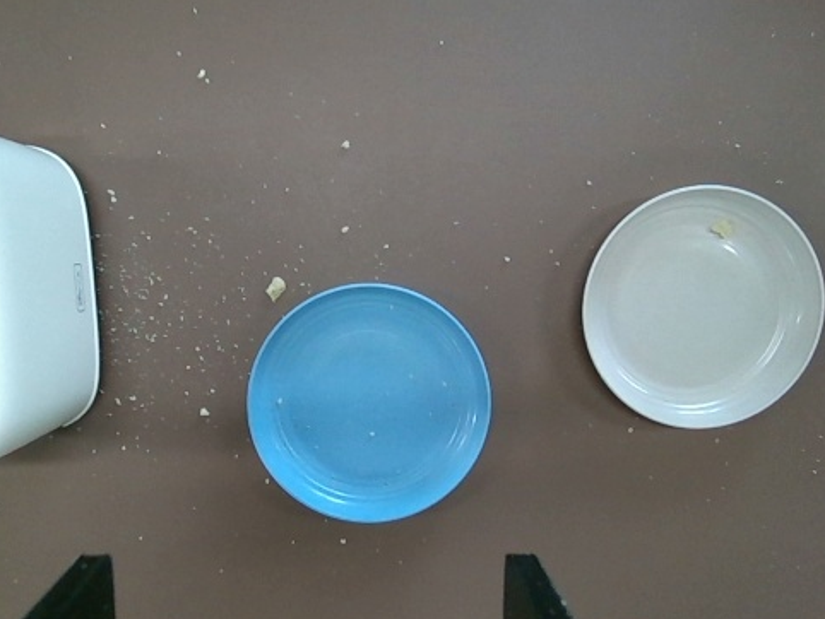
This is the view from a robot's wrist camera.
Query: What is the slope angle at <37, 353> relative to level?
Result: 88°
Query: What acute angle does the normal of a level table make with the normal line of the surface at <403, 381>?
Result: 3°
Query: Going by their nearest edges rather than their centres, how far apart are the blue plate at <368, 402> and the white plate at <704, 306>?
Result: 3.3 in
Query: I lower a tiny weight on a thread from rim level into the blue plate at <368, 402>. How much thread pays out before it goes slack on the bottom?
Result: 0.7 in
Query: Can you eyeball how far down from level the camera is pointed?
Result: 84°
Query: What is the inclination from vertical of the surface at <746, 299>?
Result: 86°
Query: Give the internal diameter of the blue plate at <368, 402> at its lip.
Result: 7.3 in
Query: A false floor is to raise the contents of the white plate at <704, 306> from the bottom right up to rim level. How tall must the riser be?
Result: 0.5 in
